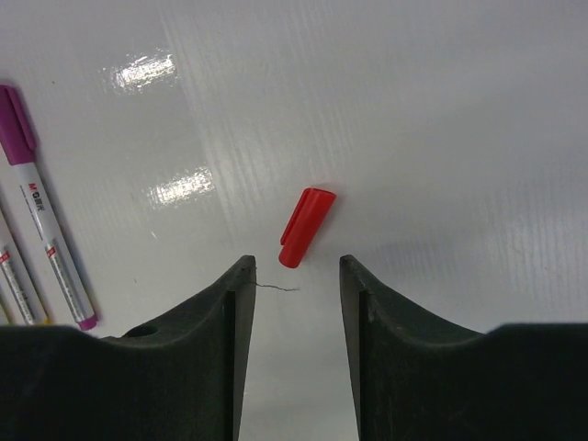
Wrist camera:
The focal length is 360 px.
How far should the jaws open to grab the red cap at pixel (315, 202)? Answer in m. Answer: 0.014 m
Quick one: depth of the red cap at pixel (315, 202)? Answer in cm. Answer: 16.3 cm
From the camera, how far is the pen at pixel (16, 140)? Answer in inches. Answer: 7.2 in
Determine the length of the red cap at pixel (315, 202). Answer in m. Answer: 0.040 m
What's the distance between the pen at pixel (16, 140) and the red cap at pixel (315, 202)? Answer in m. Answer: 0.157 m
